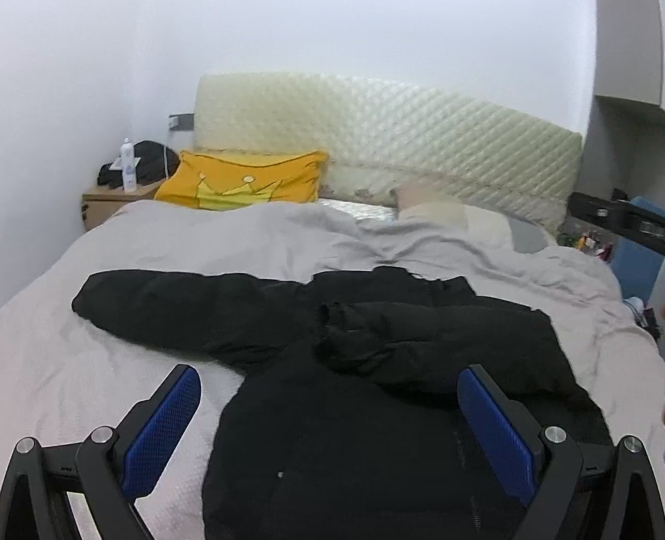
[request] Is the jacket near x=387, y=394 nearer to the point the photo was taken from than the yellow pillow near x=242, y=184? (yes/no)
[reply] Yes
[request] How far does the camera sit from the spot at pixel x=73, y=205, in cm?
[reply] I'd say 104.5 centimeters.
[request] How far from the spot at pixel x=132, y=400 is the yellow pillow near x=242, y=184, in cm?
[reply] Around 87.8 centimeters.
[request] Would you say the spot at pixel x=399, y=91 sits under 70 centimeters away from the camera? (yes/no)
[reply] No
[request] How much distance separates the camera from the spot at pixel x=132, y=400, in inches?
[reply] It's roughly 14.0 inches from the lens.
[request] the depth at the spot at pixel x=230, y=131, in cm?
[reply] Looks like 120.9 centimeters.
